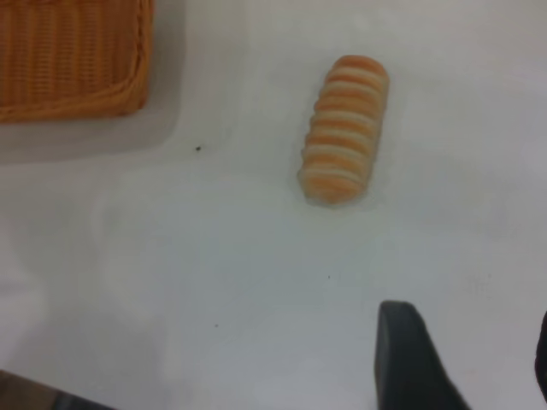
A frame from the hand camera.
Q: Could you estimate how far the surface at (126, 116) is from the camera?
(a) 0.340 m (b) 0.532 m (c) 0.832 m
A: b
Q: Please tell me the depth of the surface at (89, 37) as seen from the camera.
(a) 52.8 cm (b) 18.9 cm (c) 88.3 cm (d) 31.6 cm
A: a
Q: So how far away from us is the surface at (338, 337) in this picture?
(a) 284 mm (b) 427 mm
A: b
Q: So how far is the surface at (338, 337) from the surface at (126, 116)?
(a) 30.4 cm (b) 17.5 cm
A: a
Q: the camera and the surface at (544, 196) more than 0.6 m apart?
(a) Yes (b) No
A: b
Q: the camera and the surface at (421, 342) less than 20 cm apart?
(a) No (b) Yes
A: b
